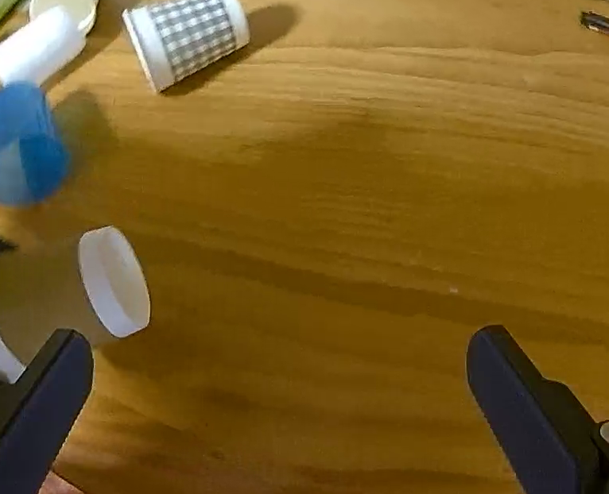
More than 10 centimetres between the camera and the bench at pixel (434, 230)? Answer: Yes.
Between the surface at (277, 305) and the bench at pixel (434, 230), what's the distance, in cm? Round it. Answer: About 10 centimetres.
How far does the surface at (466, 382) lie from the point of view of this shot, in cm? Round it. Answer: About 23 centimetres.
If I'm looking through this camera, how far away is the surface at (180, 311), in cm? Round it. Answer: About 28 centimetres.
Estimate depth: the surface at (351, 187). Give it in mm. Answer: About 295 millimetres.
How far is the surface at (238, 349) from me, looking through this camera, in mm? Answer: About 263 millimetres.
